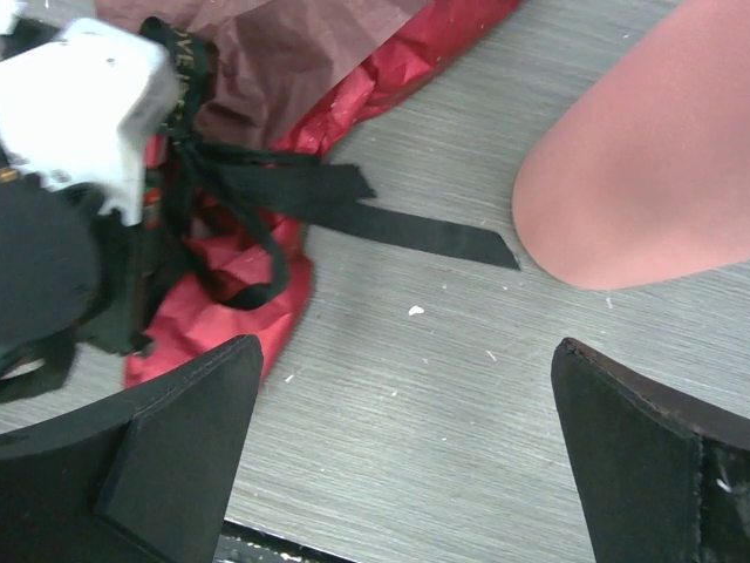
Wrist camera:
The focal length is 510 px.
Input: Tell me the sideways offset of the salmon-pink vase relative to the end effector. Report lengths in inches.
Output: right 3.8 in
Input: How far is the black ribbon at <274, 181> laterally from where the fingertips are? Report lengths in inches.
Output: left 3.3 in
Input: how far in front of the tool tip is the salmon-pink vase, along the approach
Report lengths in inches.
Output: 1.7 in
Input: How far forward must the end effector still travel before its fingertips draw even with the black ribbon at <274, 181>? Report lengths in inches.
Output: 6.9 in
